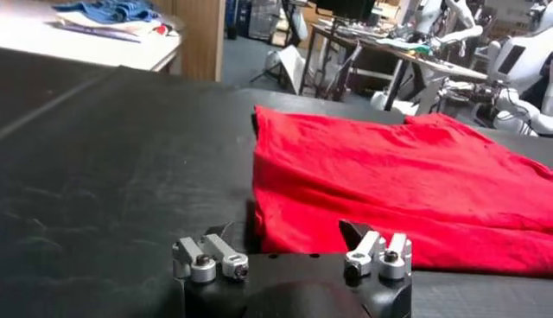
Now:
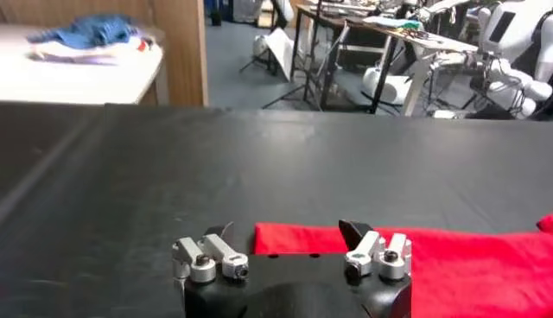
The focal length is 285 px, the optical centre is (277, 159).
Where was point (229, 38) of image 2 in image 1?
[243, 51]
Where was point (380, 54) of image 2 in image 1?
[389, 81]
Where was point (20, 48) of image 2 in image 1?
[43, 16]
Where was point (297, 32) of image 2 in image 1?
[309, 52]
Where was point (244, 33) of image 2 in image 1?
[257, 48]
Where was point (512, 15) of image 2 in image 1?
[522, 48]
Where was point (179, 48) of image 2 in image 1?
[196, 43]
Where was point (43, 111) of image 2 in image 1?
[56, 64]
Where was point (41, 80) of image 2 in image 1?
[58, 43]
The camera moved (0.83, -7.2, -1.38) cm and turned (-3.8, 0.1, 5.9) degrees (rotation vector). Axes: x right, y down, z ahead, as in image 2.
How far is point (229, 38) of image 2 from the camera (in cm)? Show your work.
Same point in image 1: (243, 51)
Lens distortion: small
With the camera's turn undone = (243, 51) rotated by (3.8, -0.1, -5.9) degrees = (229, 33)
Parallax in y = 33 - 38 = -5 px, too small to triangulate
Depth by eye ≈ 458.5 cm
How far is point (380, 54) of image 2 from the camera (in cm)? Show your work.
Same point in image 1: (389, 81)
Lens distortion: small
With the camera's turn undone = (389, 81) rotated by (3.8, -0.1, -5.9) degrees = (381, 49)
Parallax in y = 49 - 54 = -5 px, too small to triangulate
Depth by eye ≈ 380.0 cm
